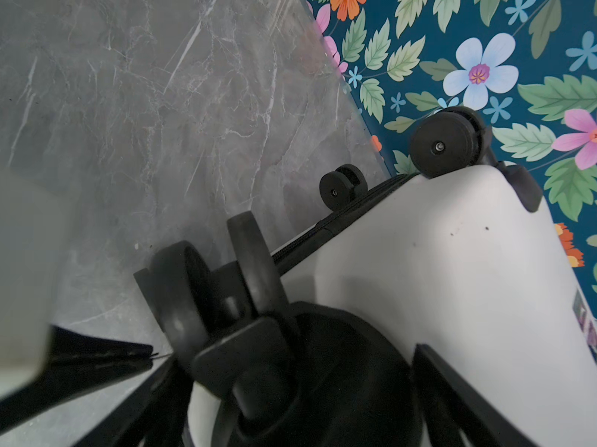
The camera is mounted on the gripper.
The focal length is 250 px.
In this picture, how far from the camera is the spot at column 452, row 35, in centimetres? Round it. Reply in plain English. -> The spot at column 452, row 35 appears at a camera distance of 34 centimetres.
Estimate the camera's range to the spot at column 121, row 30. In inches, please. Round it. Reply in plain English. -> The distance from the camera to the spot at column 121, row 30 is 12 inches.
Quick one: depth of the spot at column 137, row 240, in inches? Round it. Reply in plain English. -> Along the camera's viewing axis, the spot at column 137, row 240 is 10 inches out.
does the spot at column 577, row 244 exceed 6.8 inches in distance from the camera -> yes
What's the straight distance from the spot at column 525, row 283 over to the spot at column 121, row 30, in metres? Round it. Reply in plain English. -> From the spot at column 525, row 283 to the spot at column 121, row 30 it is 0.46 metres.
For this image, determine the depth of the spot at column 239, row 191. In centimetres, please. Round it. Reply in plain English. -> The z-distance from the camera to the spot at column 239, row 191 is 33 centimetres.
